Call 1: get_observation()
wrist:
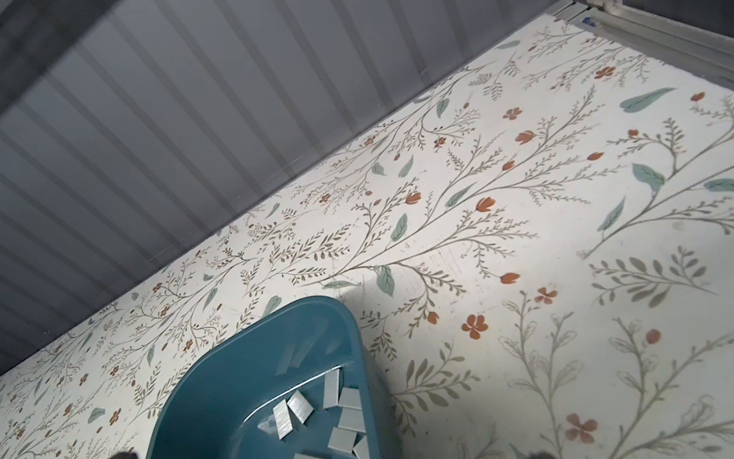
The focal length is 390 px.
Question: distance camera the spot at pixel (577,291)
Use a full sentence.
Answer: From the lens, the spot at pixel (577,291) is about 24.4 centimeters away.

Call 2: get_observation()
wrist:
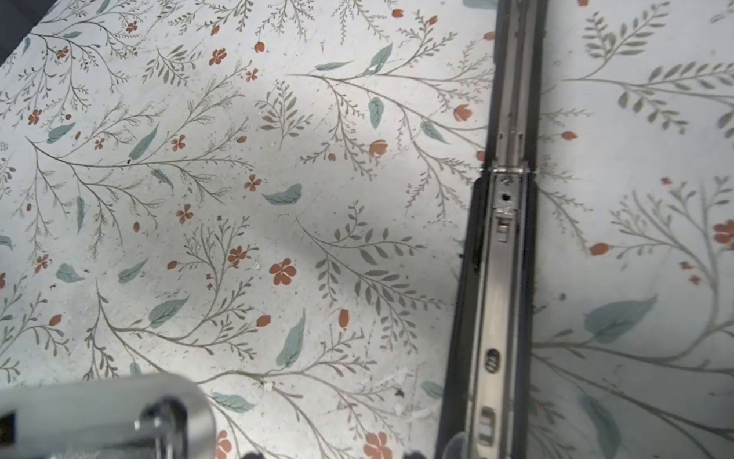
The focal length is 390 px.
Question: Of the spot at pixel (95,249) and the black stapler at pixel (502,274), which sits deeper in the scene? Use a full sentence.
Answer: Comparing the black stapler at pixel (502,274) and the spot at pixel (95,249), the more distant object is the spot at pixel (95,249).

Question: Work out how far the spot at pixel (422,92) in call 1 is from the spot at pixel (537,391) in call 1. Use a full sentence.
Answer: distance from the spot at pixel (422,92) in call 1 to the spot at pixel (537,391) in call 1 is roughly 41.6 centimeters

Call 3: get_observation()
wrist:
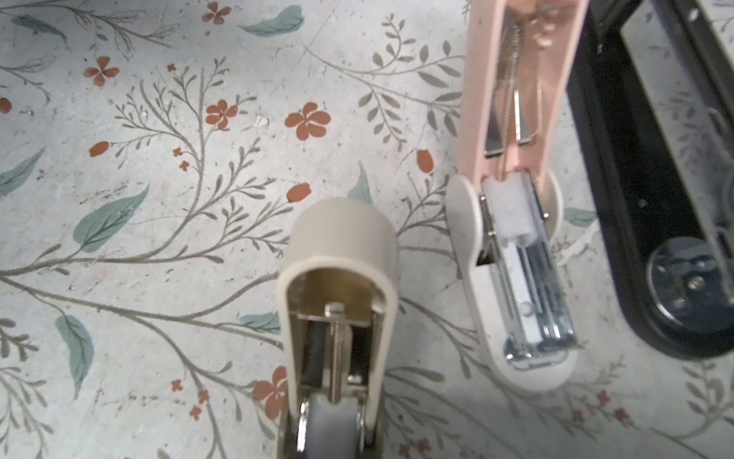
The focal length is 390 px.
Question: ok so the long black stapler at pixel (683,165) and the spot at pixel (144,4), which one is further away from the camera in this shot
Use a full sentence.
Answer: Of the pair the long black stapler at pixel (683,165) and the spot at pixel (144,4), the one farther out is the spot at pixel (144,4).

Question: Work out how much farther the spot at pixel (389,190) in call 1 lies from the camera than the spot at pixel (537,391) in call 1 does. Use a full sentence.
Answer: Taking the spot at pixel (537,391) in call 1 as the reference, the spot at pixel (389,190) in call 1 is farther away by 19.4 centimeters.

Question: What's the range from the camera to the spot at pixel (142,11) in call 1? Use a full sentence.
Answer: The spot at pixel (142,11) in call 1 lies at roughly 44.2 centimeters from the camera.

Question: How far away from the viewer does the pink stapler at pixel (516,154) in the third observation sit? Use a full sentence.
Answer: As far as I can tell, the pink stapler at pixel (516,154) in the third observation is 12.1 centimeters from the camera.

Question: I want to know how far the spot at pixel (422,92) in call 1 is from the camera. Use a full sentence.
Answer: As far as I can tell, the spot at pixel (422,92) in call 1 is 54.5 centimeters from the camera.

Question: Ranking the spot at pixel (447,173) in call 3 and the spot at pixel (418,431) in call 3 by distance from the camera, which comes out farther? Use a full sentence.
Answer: Of the spot at pixel (447,173) in call 3 and the spot at pixel (418,431) in call 3, the more distant from the viewpoint is the spot at pixel (447,173) in call 3.

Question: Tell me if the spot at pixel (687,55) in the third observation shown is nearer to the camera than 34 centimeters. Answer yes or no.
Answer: yes

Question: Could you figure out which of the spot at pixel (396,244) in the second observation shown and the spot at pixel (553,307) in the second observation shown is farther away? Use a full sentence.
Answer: Comparing the spot at pixel (396,244) in the second observation shown with the spot at pixel (553,307) in the second observation shown, the object at greater depth is the spot at pixel (396,244) in the second observation shown.

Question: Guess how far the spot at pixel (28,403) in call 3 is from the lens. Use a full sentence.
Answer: The scene depth at the spot at pixel (28,403) in call 3 is 11.7 centimeters.

